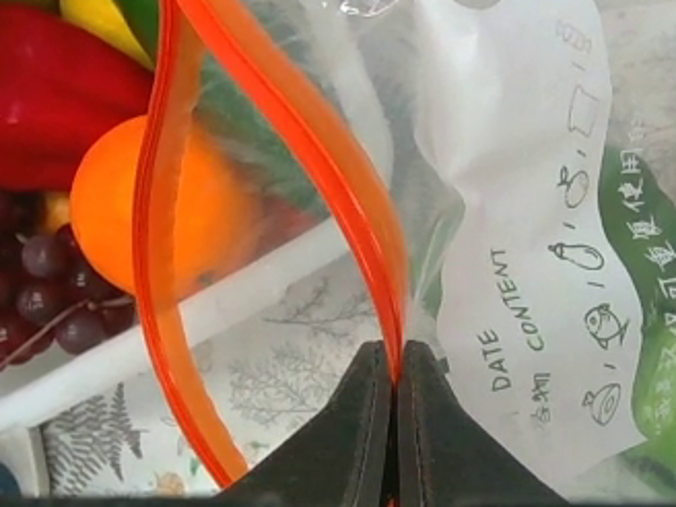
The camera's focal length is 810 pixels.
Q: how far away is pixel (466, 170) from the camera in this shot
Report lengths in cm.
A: 19.3 cm.
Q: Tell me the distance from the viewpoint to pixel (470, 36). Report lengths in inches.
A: 7.8 in.
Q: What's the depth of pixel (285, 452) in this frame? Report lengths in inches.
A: 3.6 in.
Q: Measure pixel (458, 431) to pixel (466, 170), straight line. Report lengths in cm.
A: 10.5 cm.
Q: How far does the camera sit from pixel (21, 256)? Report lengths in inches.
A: 14.7 in.
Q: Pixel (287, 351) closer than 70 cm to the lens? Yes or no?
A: Yes.
